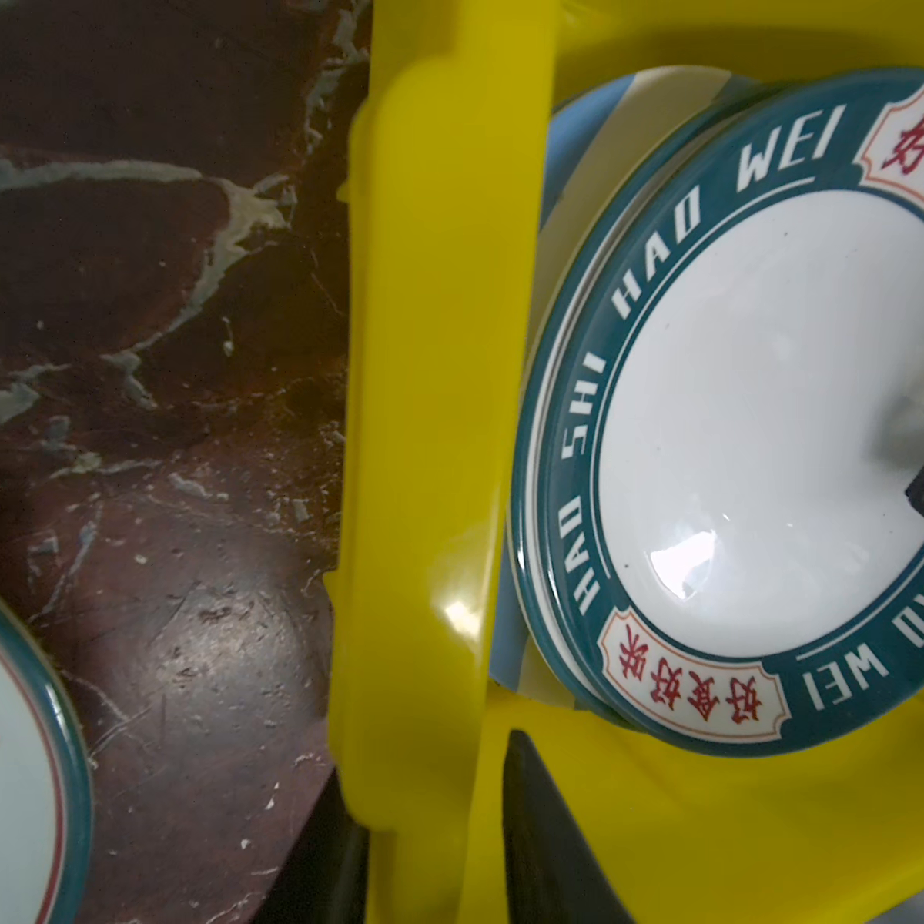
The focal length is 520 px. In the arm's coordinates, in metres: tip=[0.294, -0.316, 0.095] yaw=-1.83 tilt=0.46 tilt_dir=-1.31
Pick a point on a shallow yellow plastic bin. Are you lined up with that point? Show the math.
Shallow yellow plastic bin: at (810, 835)
Going straight down, the gripper lands at: (332, 571)
Gap right in the picture ≈ 0.120 m
Gap up in the picture ≈ -0.067 m
Picture right, in the arm's axes = (cos(yaw), sin(yaw)) = (cos(-1.83), sin(-1.83)) = (-0.256, -0.967)
Picture up, in the arm's axes = (-sin(yaw), cos(yaw)) = (0.967, -0.256)
Move = gap right × picture right + gap up × picture up = 0.120 × (-0.256, -0.967) + (-0.067) × (0.967, -0.256) = (-0.096, -0.099) m
Goal = tip + move = (0.294, -0.316) + (-0.096, -0.099) = (0.198, -0.415) m
Length of the move = √((-0.096)² + (-0.099)²) = 0.138 m
Lined up (within 0.02 m)? 0.138 ≥ 0.02, so no
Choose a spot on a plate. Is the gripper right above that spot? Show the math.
Plate: at (825, 313)
Going straight down, the gripper lands at: (332, 571)
Gap right in the picture ≈ 0.149 m
Gap up in the picture ≈ 0.075 m
Picture right, in the arm's axes = (cos(yaw), sin(yaw)) = (cos(-1.83), sin(-1.83)) = (-0.256, -0.967)
Picture up, in the arm's axes = (-sin(yaw), cos(yaw)) = (0.967, -0.256)
Move = gap right × picture right + gap up × picture up = 0.149 × (-0.256, -0.967) + 0.075 × (0.967, -0.256) = (0.034, -0.163) m
Goal = tip + move = (0.294, -0.316) + (0.034, -0.163) = (0.328, -0.479) m
Length of the move = √(0.034² + (-0.163)²) = 0.167 m
Lined up (within 0.02 m)? 0.167 ≥ 0.02, so no
